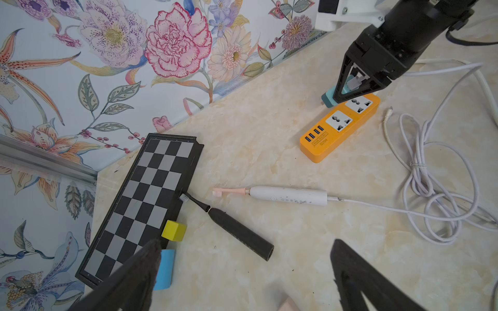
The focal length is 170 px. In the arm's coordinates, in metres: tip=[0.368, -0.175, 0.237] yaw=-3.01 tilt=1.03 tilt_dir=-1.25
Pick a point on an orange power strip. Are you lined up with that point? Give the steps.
Orange power strip: pixel (348, 115)
Where the gripper would land if lowered straight down: (288, 257)
Offset right in the image: about 0.138 m
Offset up in the image: about 0.209 m
Image right, in the arm's axes = (cos(yaw), sin(yaw)) = (cos(-3.01), sin(-3.01)) = (-0.991, -0.131)
Image up, in the arm's axes = (-sin(yaw), cos(yaw)) = (0.131, -0.991)
Move = offset right * image right + offset up * image up = 0.138 * (-0.991, -0.131) + 0.209 * (0.131, -0.991) = (-0.109, -0.225) m
New position = tip + move = (0.368, -0.175) + (-0.109, -0.225) = (0.259, -0.400) m
Length of the move = sqrt((-0.109)^2 + (-0.225)^2) = 0.250 m
Lined up (within 0.02 m)? 0.250 >= 0.02, so no
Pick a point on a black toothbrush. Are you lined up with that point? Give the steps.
Black toothbrush: pixel (244, 234)
Where the gripper would land if lowered straight down: (288, 257)
Offset right in the image: about -0.067 m
Offset up in the image: about 0.031 m
Image right, in the arm's axes = (cos(yaw), sin(yaw)) = (cos(-3.01), sin(-3.01)) = (-0.991, -0.131)
Image up, in the arm's axes = (-sin(yaw), cos(yaw)) = (0.131, -0.991)
Move = offset right * image right + offset up * image up = -0.067 * (-0.991, -0.131) + 0.031 * (0.131, -0.991) = (0.070, -0.022) m
New position = tip + move = (0.368, -0.175) + (0.070, -0.022) = (0.438, -0.197) m
Length of the move = sqrt(0.070^2 + (-0.022)^2) = 0.073 m
Lined up (within 0.02 m)? 0.073 >= 0.02, so no
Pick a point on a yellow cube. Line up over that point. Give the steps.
Yellow cube: pixel (173, 232)
Where the gripper would land if lowered straight down: (288, 257)
Offset right in the image: about -0.206 m
Offset up in the image: about 0.038 m
Image right, in the arm's axes = (cos(yaw), sin(yaw)) = (cos(-3.01), sin(-3.01)) = (-0.991, -0.131)
Image up, in the arm's axes = (-sin(yaw), cos(yaw)) = (0.131, -0.991)
Move = offset right * image right + offset up * image up = -0.206 * (-0.991, -0.131) + 0.038 * (0.131, -0.991) = (0.209, -0.011) m
New position = tip + move = (0.368, -0.175) + (0.209, -0.011) = (0.577, -0.186) m
Length of the move = sqrt(0.209^2 + (-0.011)^2) = 0.209 m
Already lined up (within 0.02 m)? 0.209 >= 0.02, so no
